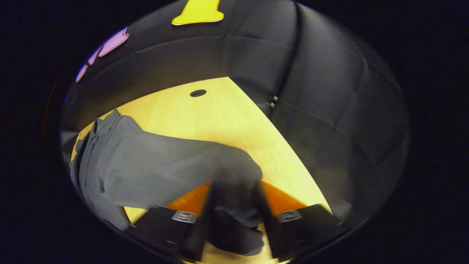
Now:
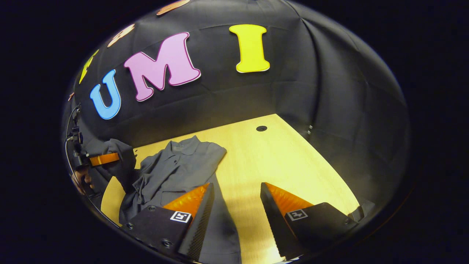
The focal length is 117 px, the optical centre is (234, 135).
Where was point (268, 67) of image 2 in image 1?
[221, 18]
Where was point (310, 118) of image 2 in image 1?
[277, 87]
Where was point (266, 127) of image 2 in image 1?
[204, 92]
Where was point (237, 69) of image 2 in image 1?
[174, 22]
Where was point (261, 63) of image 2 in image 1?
[211, 13]
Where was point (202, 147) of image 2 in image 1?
[118, 124]
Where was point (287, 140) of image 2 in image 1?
[227, 112]
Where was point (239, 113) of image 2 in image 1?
[173, 75]
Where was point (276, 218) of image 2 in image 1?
on the gripper
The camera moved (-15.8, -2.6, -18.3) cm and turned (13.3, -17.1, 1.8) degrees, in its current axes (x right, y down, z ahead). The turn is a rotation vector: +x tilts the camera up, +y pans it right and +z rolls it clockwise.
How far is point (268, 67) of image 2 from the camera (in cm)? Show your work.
In image 1: (221, 18)
Lens distortion: too large to triangulate
Depth ≈ 48.7 cm
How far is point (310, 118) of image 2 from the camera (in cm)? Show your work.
In image 1: (277, 87)
Lens distortion: too large to triangulate
Depth ≈ 67.0 cm
